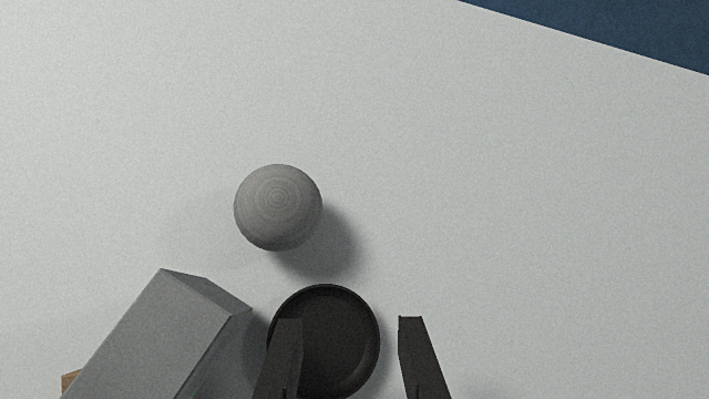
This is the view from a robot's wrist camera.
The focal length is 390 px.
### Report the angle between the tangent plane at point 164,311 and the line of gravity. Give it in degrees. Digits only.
90

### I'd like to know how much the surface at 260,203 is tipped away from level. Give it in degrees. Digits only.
22

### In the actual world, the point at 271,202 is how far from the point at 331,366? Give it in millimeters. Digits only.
90

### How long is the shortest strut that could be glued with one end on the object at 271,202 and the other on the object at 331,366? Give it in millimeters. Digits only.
21

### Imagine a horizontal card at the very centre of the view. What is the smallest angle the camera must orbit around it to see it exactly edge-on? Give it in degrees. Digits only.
73

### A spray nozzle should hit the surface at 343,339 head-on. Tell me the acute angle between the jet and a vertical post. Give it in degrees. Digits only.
0

